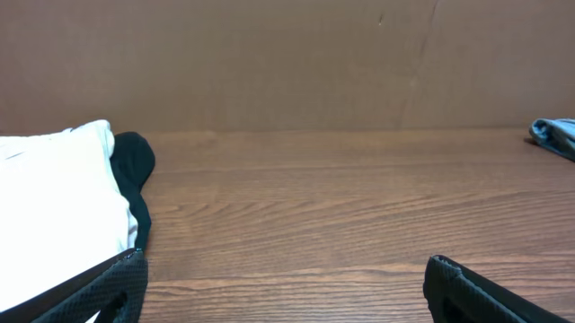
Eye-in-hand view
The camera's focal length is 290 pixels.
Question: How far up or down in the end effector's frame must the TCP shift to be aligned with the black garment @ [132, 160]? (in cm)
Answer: 12.2 cm down

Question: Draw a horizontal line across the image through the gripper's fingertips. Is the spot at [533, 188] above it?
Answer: yes

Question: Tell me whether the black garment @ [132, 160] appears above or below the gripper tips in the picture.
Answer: above

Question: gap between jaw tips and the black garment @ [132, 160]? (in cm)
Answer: ~42.8 cm

